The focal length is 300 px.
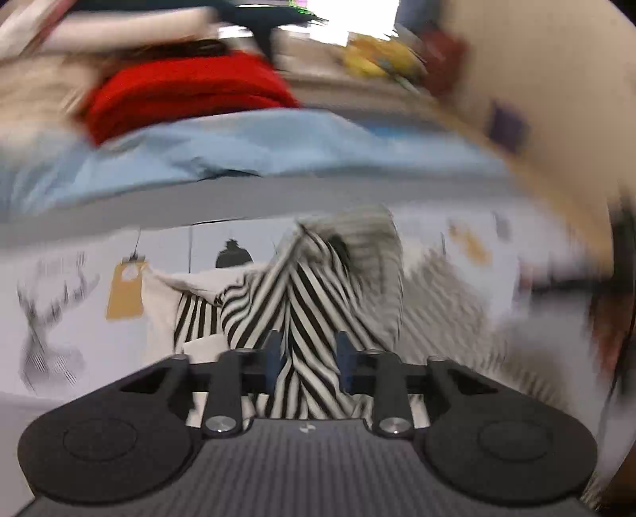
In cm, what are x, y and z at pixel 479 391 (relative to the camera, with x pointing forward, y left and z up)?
(7.1, -5.0, -3.7)

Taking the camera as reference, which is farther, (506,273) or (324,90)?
(324,90)

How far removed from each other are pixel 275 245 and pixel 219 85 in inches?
16.31

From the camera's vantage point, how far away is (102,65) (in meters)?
0.494

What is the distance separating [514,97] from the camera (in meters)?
1.051

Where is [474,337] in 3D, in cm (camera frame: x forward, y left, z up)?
(36.1, -23.2, -9.9)

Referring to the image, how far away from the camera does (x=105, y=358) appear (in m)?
0.279

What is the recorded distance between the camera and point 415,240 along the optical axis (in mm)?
505

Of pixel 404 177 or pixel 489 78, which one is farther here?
pixel 489 78

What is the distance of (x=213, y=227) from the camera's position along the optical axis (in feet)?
1.553

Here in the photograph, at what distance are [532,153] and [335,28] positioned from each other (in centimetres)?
150.3

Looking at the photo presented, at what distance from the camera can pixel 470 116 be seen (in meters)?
1.237

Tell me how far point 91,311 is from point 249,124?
1.666 feet

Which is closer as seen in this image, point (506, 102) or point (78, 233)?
point (78, 233)

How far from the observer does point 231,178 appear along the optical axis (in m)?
0.599

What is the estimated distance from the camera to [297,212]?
20.91 inches

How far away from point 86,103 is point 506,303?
1.017 meters
